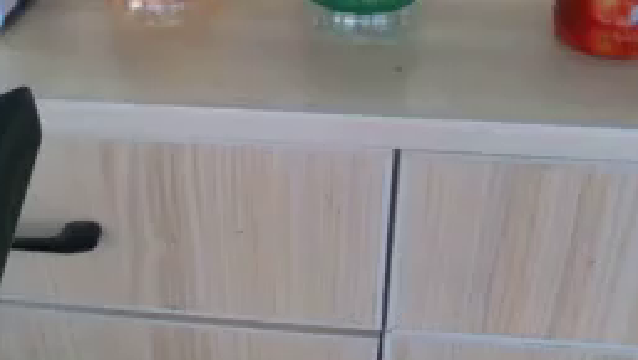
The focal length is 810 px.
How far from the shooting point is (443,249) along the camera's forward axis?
1.481 feet

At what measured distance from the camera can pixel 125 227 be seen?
0.460 m

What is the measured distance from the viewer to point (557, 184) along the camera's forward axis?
0.417 m

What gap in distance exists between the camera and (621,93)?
416 millimetres

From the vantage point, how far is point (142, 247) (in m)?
0.470

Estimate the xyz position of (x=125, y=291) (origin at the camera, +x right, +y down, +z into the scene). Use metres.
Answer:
(-0.118, 0.068, 0.499)

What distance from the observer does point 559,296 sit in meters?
0.476

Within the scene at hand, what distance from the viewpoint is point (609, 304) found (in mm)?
478

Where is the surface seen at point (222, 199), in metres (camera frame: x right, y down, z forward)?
(-0.052, 0.011, 0.439)

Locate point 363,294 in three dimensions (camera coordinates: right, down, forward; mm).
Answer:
(27, 67, 482)

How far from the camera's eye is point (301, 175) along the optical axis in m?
0.421

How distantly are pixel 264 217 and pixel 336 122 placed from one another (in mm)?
77

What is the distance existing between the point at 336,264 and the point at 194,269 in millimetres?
84

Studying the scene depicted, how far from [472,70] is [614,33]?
0.257 ft

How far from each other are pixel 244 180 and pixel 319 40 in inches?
3.68

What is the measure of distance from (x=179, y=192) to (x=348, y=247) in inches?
3.85

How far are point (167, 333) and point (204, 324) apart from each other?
2.9cm

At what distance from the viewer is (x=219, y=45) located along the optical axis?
455 millimetres
